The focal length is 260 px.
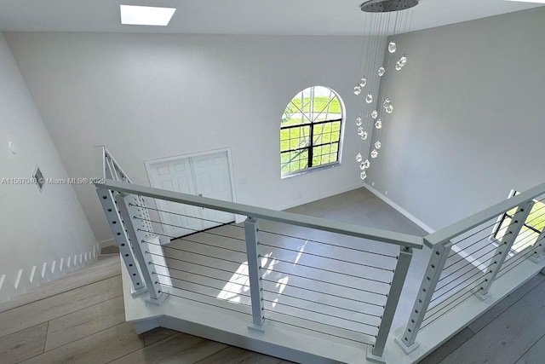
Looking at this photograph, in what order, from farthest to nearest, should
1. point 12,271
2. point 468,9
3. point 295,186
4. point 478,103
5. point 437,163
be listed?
point 295,186 → point 437,163 → point 478,103 → point 468,9 → point 12,271

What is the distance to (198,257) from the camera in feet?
15.4

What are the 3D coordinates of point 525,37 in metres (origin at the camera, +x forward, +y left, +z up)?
(3.16, -3.08, 1.76)

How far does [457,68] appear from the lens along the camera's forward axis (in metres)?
4.04

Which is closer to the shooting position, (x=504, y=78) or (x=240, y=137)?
(x=504, y=78)

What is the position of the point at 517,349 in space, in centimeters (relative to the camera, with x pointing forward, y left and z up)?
(150, -141, -97)

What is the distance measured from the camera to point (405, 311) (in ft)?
12.1

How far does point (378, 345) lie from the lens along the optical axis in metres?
1.30

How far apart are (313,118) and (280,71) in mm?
1331

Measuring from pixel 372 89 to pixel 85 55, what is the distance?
5.09 meters

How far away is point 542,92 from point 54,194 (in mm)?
5993

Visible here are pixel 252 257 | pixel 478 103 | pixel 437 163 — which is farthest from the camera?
pixel 437 163

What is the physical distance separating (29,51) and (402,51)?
5.78m

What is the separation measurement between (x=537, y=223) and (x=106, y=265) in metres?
5.40

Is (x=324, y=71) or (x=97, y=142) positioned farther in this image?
(x=324, y=71)

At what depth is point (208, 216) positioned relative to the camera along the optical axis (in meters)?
5.32

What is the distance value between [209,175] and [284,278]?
228 centimetres

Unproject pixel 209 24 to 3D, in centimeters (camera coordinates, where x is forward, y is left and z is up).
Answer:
(313, 75, 189)

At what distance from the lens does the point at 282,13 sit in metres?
2.67

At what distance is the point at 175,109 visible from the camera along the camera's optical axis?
13.6 feet

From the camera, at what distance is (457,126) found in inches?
166

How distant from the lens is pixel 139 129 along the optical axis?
4027 mm

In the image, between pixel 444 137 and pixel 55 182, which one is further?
pixel 444 137
